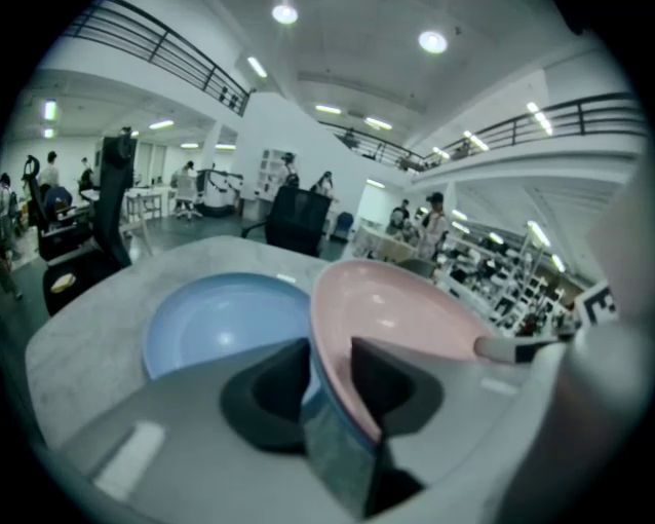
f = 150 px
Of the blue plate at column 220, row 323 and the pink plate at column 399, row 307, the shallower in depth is the pink plate.
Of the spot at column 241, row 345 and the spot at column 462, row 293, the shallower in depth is the spot at column 241, row 345.
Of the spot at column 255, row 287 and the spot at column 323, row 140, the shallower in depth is the spot at column 255, row 287.
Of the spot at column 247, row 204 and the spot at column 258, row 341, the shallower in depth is the spot at column 258, row 341.
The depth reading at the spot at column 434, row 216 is 1697 millimeters.
